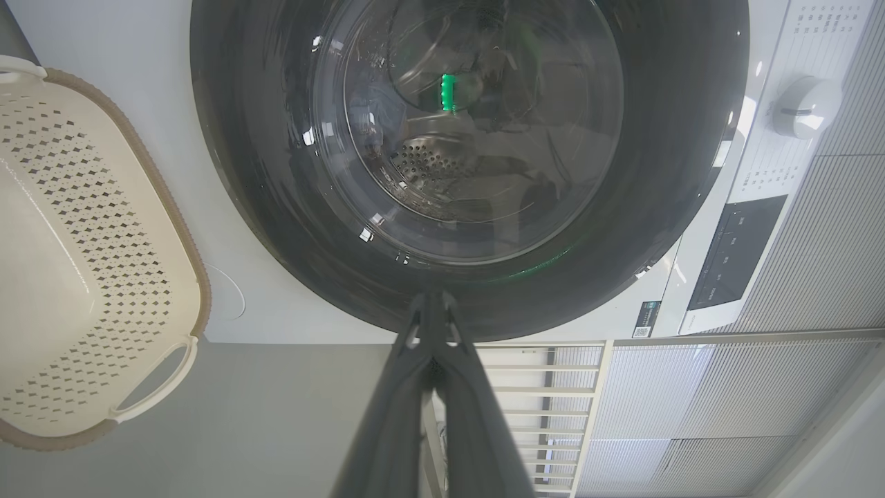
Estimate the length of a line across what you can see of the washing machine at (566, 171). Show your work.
Actual span ≈ 59.2 cm
Edges: (216, 171), (805, 171)
Span in the image = 805 − 216 = 589 px
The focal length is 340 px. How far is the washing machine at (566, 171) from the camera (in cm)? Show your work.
Depth = focal length × actual span / span in the image = 340 × 59.2 / 589 = 34.2 cm
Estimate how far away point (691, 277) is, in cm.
39.0
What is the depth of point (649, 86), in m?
0.270
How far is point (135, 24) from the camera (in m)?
0.286
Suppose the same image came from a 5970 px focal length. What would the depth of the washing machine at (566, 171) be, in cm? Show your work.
Depth = focal length × actual span / span in the image = 5970 × 59.2 / 589 = 600.0 cm
